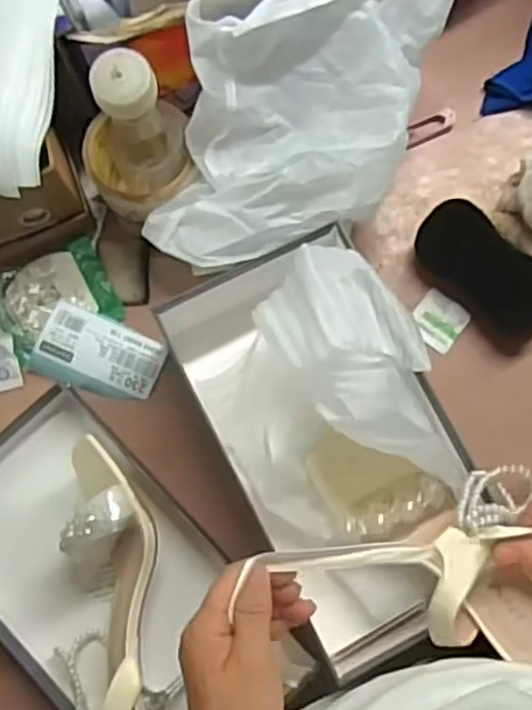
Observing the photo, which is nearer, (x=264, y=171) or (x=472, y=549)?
(x=472, y=549)

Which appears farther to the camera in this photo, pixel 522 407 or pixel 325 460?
pixel 522 407

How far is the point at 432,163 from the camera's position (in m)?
0.64

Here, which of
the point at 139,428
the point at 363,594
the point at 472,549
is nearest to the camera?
the point at 472,549

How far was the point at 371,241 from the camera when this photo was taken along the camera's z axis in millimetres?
636

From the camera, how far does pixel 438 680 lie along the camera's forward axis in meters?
0.41

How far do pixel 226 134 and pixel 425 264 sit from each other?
0.655 ft

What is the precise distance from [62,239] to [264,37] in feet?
0.79

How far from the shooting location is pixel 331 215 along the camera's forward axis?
55.4cm

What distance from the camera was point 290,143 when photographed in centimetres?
55.7

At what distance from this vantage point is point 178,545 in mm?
577

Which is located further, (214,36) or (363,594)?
(363,594)

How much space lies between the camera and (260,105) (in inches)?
21.46

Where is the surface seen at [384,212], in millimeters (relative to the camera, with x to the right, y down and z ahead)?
(105, -126, 641)

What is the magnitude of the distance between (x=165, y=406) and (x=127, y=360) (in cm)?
5.0

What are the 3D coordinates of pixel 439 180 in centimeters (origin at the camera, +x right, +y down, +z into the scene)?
(15.4, -15.4, 64.1)

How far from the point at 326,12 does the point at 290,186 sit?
0.12 meters

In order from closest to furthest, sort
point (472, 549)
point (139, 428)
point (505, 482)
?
1. point (472, 549)
2. point (505, 482)
3. point (139, 428)

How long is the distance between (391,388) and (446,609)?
154 mm

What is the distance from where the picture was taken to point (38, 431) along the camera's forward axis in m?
0.60

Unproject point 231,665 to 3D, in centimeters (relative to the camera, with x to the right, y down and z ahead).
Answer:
(-1.9, 17.2, 39.6)

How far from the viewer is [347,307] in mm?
474

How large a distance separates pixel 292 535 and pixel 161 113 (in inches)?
12.98
